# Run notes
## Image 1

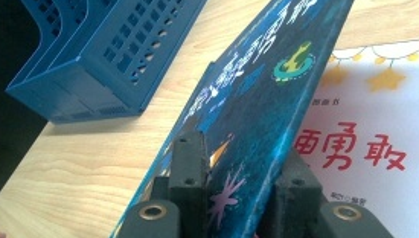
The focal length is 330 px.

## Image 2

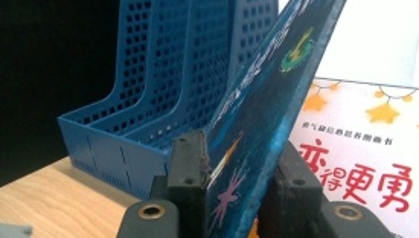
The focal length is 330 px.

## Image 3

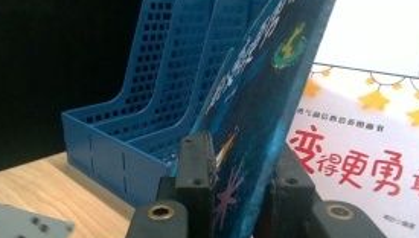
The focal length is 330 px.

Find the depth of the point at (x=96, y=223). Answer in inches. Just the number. 15.7
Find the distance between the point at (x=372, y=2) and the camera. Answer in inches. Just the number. 66.2
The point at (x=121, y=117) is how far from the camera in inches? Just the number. 20.1
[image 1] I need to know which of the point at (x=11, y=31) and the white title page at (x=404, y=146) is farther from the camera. point at (x=11, y=31)
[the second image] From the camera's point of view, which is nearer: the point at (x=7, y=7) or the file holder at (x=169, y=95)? file holder at (x=169, y=95)
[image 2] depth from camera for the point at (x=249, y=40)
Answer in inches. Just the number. 17.7
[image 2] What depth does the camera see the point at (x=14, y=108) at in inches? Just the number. 44.5
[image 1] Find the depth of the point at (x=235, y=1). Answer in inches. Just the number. 15.5
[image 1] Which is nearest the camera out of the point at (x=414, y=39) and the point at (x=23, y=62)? point at (x=414, y=39)
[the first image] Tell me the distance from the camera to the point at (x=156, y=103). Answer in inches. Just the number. 14.2
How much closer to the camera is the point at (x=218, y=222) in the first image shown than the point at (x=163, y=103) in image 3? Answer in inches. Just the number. 18.9
